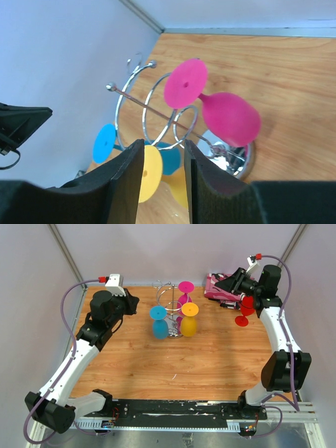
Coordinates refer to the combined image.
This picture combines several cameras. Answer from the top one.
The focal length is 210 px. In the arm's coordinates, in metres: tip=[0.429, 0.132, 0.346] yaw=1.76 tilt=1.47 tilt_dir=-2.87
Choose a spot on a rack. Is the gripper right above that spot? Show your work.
Rack: pixel (234, 156)
Where the gripper would land: (290, 206)
Error right in the image ≈ -0.077 m
Error up in the image ≈ 0.104 m
Image right, in the arm's axes = (cos(yaw), sin(yaw)) = (cos(1.76), sin(1.76)) = (-0.188, 0.982)
Image up, in the arm's axes = (-sin(yaw), cos(yaw)) = (-0.982, -0.188)
Move = error right × image right + error up × image up = -0.077 × (-0.188, 0.982) + 0.104 × (-0.982, -0.188) = (-0.088, -0.095) m
Target = tip + move = (0.429, 0.132) + (-0.088, -0.095) = (0.341, 0.037) m
Length of the move = √((-0.088)² + (-0.095)²) = 0.129 m
Lined up (within 0.02 m)? 0.129 ≥ 0.02, so no
